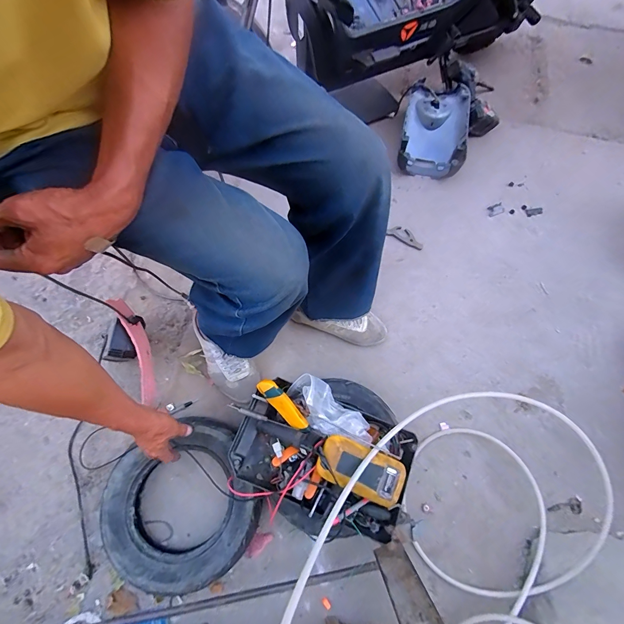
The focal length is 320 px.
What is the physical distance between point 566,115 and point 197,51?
4.262ft

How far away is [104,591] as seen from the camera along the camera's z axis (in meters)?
0.654

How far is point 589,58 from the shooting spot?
3.744ft

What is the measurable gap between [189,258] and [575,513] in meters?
0.991

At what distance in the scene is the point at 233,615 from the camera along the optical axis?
0.656 metres

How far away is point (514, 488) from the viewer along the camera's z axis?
2.482ft

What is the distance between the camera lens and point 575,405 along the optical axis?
818 millimetres

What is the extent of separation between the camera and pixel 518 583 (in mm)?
686

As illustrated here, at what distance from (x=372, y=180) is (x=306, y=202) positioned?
0.101 meters

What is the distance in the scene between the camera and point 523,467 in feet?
2.453

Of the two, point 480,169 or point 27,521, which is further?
point 480,169

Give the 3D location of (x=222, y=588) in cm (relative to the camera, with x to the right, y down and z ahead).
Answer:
(-18.7, 57.7, 66.6)

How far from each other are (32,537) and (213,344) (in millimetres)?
547

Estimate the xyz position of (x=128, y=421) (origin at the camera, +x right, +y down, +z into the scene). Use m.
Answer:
(-0.292, 0.175, 0.508)

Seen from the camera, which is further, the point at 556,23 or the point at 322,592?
the point at 556,23

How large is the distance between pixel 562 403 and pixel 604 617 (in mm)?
424

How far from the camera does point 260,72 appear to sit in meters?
0.402

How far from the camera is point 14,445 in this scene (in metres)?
0.749

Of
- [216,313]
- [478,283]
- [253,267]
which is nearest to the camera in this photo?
[253,267]

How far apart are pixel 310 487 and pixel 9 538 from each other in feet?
2.182

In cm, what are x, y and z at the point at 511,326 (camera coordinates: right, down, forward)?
(56.2, 4.0, 89.9)

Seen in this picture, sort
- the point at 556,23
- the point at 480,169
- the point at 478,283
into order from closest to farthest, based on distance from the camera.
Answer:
the point at 478,283 < the point at 480,169 < the point at 556,23
